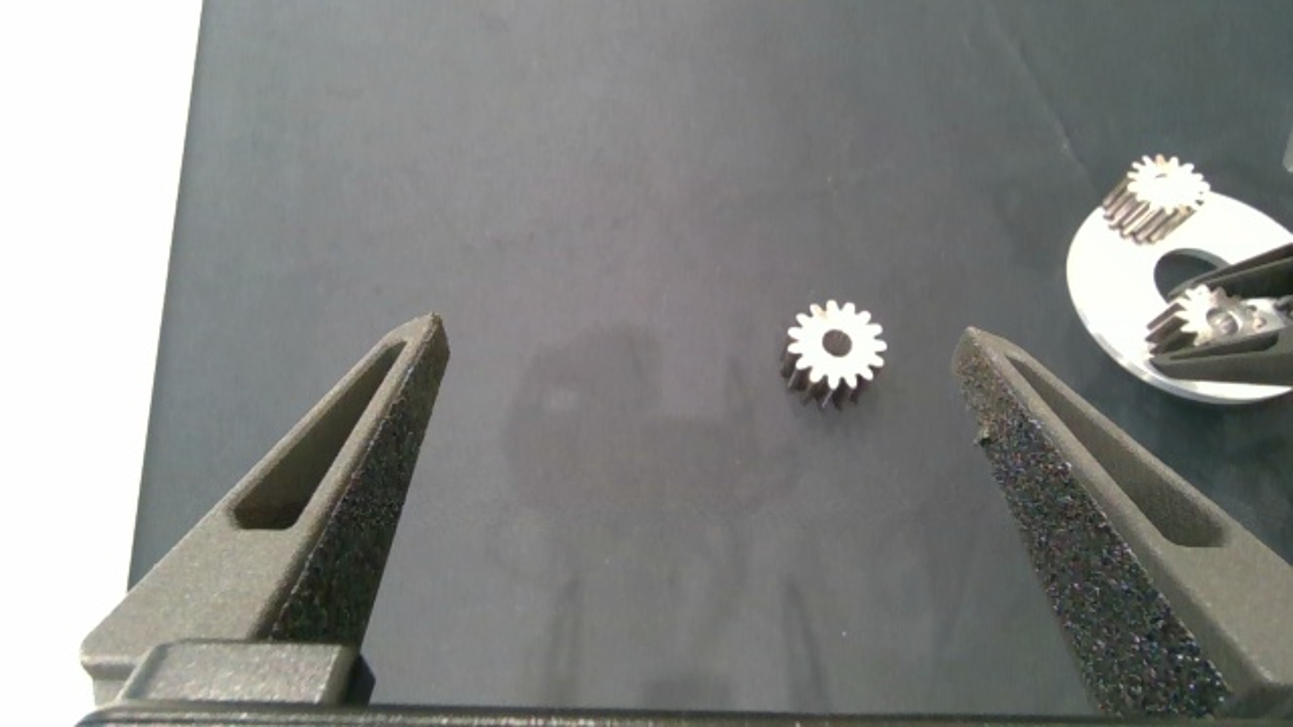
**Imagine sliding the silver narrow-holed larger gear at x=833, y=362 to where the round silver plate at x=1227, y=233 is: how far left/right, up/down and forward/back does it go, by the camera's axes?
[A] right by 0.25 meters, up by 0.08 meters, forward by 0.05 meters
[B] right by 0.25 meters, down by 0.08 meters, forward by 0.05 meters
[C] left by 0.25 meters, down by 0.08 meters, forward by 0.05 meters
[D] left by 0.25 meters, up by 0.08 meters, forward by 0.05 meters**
[A]

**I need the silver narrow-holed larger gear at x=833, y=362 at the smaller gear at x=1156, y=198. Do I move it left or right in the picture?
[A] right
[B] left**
[A]

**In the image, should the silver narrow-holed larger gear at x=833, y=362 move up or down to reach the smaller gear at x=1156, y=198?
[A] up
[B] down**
[A]

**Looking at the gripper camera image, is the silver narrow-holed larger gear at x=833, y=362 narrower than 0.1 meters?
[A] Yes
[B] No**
[A]

